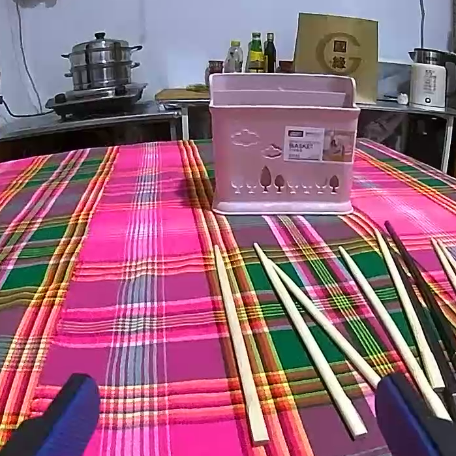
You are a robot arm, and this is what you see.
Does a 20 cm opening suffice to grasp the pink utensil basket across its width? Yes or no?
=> yes
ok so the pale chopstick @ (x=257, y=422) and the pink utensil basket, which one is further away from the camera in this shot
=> the pink utensil basket
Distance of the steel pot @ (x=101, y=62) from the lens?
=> 124.5 cm
